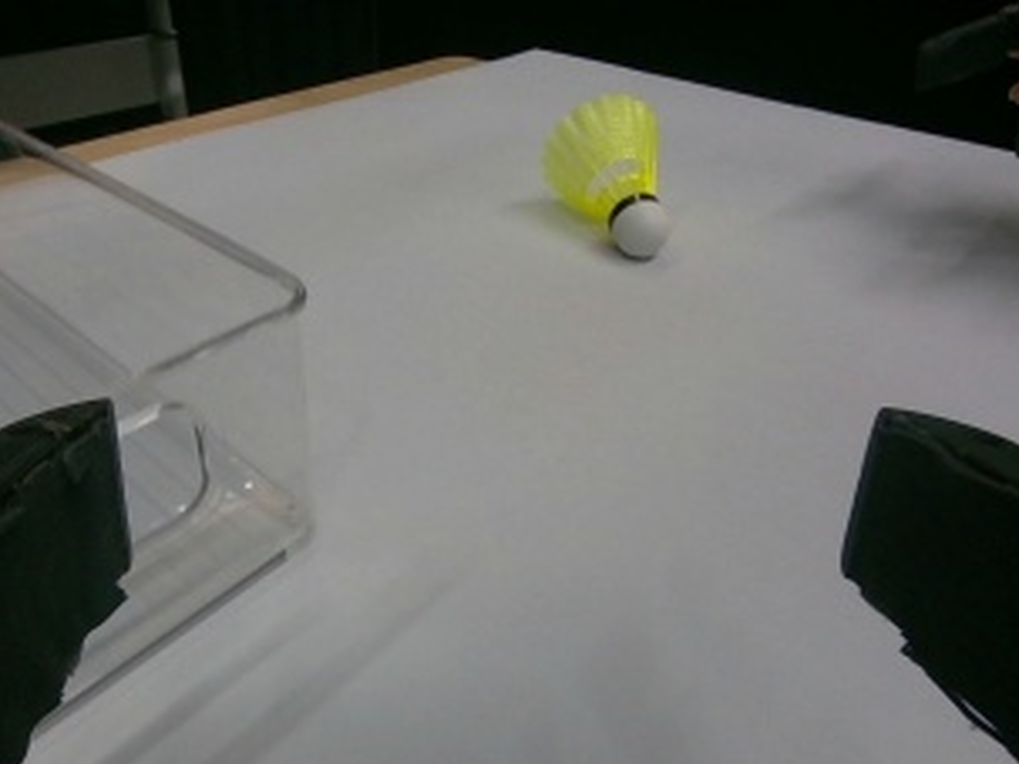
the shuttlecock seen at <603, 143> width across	5.3 cm
